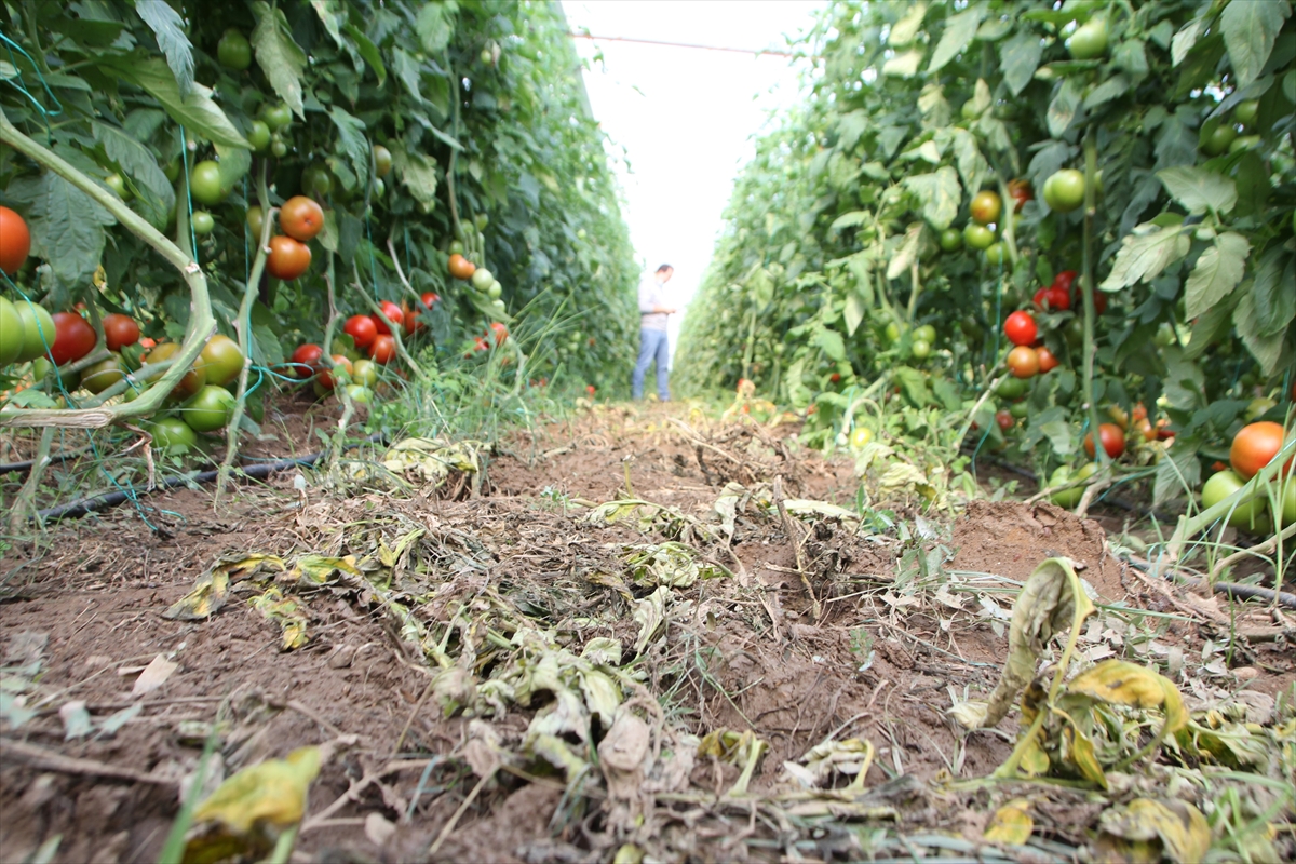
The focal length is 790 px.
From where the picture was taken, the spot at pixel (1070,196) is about 1.40 meters away.
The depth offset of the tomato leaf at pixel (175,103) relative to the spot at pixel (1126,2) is -0.30 meters.
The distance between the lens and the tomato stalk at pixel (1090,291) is 1.44 meters.
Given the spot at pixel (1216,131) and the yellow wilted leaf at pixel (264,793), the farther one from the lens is the spot at pixel (1216,131).
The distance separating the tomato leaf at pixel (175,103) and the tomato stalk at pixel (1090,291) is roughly 1.48 meters.
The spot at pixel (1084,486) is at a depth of 1.35 meters.
